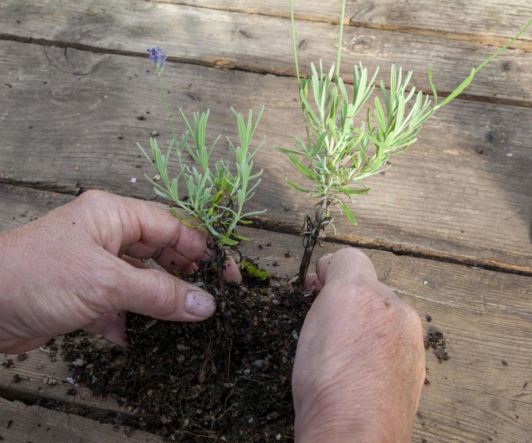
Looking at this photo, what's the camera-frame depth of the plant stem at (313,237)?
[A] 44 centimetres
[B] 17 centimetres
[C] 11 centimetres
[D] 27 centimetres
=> A
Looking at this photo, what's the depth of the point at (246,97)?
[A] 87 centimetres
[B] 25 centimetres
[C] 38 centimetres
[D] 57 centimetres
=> D
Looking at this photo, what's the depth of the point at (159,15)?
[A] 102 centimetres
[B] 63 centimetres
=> B
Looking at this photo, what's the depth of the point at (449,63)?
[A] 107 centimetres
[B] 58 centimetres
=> B
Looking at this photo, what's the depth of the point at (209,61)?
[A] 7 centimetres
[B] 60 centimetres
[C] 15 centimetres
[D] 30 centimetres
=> B
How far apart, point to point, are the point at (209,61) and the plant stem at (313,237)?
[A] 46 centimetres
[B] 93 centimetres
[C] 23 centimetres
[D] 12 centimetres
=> C
